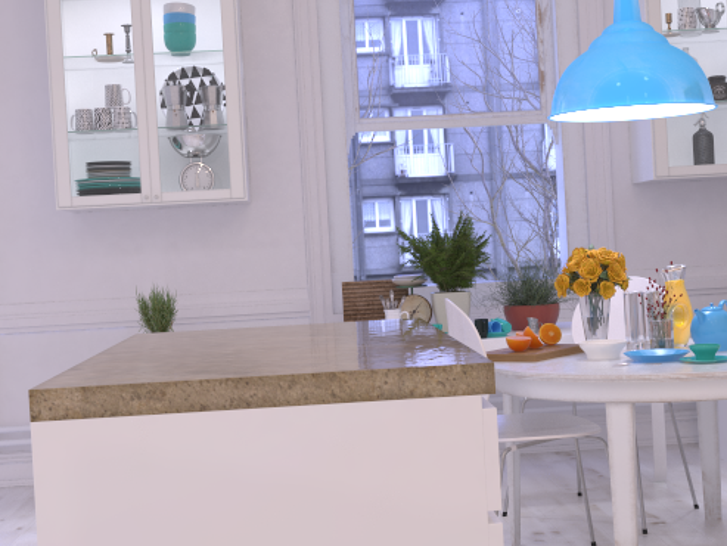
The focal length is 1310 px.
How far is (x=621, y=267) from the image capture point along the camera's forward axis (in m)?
4.21

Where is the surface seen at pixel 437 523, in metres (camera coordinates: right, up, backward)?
(0.10, -0.36, -1.86)

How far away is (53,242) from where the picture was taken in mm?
6052

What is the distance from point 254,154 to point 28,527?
2.00 meters

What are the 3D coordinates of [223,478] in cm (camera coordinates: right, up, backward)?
(-20, -29, -184)

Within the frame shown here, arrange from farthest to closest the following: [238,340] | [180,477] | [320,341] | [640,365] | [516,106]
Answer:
[516,106]
[640,365]
[238,340]
[320,341]
[180,477]

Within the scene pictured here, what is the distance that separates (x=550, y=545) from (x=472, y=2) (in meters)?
2.96

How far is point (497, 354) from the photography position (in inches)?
161

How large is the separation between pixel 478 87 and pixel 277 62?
3.20ft

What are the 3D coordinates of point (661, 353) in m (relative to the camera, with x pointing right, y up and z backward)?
(0.90, -0.24, -3.94)

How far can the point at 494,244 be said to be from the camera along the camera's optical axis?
31.2ft

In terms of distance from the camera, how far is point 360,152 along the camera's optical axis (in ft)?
31.0

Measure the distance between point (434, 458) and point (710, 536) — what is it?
8.89ft

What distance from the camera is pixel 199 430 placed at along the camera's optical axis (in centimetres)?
184

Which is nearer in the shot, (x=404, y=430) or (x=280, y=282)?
(x=404, y=430)

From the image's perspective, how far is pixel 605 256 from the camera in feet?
13.7

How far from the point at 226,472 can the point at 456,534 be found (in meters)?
0.34

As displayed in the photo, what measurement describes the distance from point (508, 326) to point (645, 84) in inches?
55.0

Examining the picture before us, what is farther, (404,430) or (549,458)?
(549,458)

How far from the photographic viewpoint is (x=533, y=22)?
20.6 feet

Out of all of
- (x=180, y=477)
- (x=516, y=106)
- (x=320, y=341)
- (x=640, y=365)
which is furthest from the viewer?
(x=516, y=106)

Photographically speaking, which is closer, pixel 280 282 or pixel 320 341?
pixel 320 341

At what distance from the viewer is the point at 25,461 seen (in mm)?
6053
